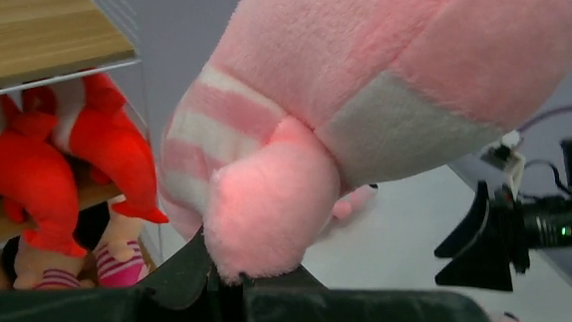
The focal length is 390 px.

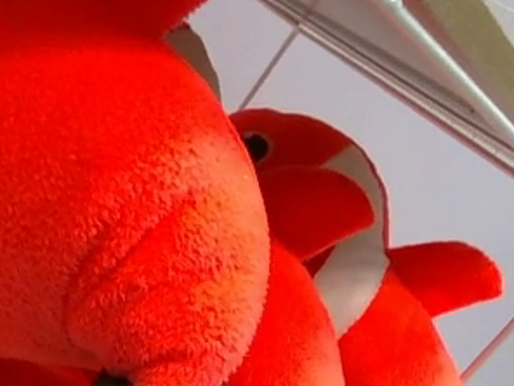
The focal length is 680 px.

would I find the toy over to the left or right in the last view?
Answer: right
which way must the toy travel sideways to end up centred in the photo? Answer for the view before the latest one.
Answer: left
